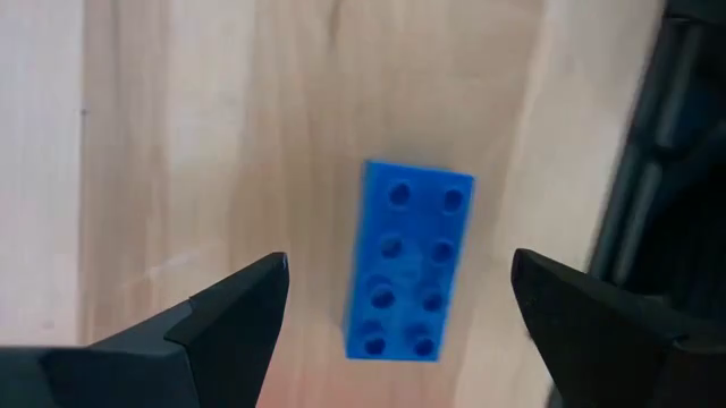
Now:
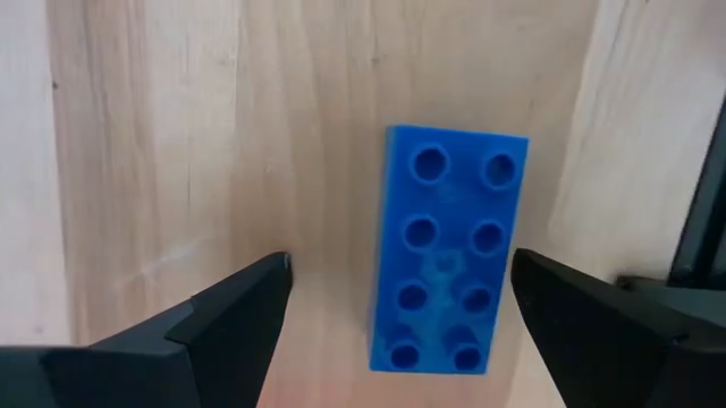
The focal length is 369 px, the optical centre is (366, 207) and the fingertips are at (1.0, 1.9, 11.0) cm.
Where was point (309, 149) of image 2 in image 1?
[301, 176]
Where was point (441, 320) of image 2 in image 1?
[404, 317]
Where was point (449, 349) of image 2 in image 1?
[410, 340]
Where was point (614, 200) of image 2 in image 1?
[540, 225]
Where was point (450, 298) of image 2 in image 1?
[412, 300]
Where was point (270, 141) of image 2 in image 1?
[268, 169]
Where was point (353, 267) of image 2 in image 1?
[332, 274]
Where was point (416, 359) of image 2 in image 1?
[384, 349]
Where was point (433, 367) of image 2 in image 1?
[398, 355]
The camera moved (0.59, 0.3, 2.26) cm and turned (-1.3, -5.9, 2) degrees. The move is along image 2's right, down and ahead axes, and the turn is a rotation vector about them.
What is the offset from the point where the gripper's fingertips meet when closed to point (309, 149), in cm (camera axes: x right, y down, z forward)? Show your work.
In image 1: (301, 176)
Lens distortion: small
Without the rotation = (301, 176) rotated by (1.3, 5.9, -2) degrees = (338, 170)
Parallax in x = 338 - 309 = 29 px
Pixels from centre = 338 - 366 = -28 px
Depth = (focal length · move right - pixels from centre · move ahead) / parallax = (369 · 0.59 - (-28) · 2.26) / 29 = (217.71 - (-63.28)) / 29 = 280.99 / 29 = 9.7 cm
Right of the camera = (x - centre x) · depth / focal length = (309 - 366) · 9.7 / 369 = -1.5 cm
Down from the camera = (y - centre y) · depth / focal length = (149 - 207) · 9.7 / 369 = -1.5 cm
From the fingertips = (right, down, depth) - fingertips = (-1.5, -1.5, 9.7) - (1.0, 1.9, 11.0) = (-2.5, -3.4, -1.3) cm
Between the fingers? no
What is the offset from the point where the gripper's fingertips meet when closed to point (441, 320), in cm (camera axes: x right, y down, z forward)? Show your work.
In image 1: (404, 317)
Lens distortion: small
Without the rotation = (404, 317) rotated by (1.3, 5.9, -2) degrees = (446, 308)
Parallax in y = 308 - 320 = -12 px
Pixels from centre = 308 - 207 = 101 px
Depth = (focal length · move down - pixels from centre · move ahead) / parallax = (369 · 0.3 - 101 · 2.26) / (-12) = (110.7 - 228.26) / (-12) = -117.56 / (-12) = 9.8 cm
Right of the camera = (x - centre x) · depth / focal length = (441 - 366) · 9.8 / 369 = 2.0 cm
Down from the camera = (y - centre y) · depth / focal length = (320 - 207) · 9.8 / 369 = 3.0 cm
From the fingertips = (right, down, depth) - fingertips = (2.0, 3.0, 9.8) - (1.0, 1.9, 11.0) = (1.0, 1.1, -1.2) cm
Between the fingers? yes
